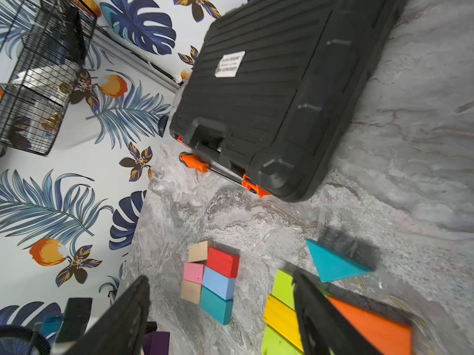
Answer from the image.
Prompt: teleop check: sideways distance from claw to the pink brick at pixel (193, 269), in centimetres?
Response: left: 5.7

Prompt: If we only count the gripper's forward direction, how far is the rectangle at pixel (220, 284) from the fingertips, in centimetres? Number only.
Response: 14.2

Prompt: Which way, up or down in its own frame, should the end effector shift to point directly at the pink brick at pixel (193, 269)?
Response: down

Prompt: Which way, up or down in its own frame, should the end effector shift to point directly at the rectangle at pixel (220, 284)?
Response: down

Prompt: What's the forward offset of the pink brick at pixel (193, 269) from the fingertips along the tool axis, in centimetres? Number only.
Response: 19.2

